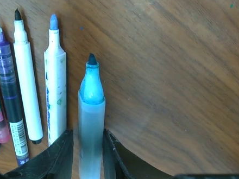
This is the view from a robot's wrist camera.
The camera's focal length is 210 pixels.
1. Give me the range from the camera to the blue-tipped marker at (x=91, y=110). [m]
0.124 m
